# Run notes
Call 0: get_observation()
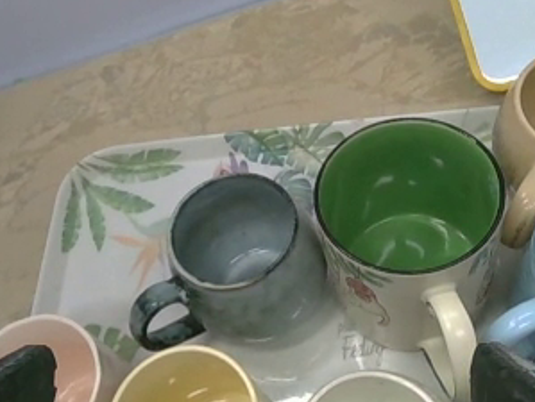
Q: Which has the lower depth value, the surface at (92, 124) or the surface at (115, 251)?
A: surface at (115, 251)
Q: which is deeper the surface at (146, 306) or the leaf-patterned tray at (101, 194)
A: leaf-patterned tray at (101, 194)
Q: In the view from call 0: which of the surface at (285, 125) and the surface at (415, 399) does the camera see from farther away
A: surface at (285, 125)
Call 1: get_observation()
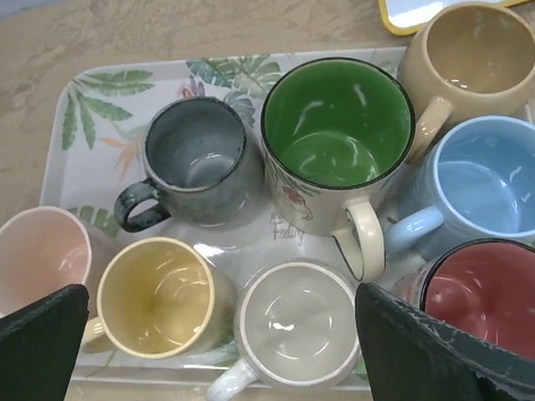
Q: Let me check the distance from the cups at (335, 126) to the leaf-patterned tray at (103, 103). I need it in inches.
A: 9.6
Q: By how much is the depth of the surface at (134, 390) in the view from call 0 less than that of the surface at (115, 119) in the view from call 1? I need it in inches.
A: 3.2
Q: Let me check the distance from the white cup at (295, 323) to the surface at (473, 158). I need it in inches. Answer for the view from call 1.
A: 8.0
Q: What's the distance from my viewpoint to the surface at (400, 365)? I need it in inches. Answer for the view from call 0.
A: 17.1
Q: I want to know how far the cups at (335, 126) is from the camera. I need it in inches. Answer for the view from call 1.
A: 15.0
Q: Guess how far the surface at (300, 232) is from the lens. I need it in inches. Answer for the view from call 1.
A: 15.2
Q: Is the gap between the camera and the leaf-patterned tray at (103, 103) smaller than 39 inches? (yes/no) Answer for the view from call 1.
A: Yes.
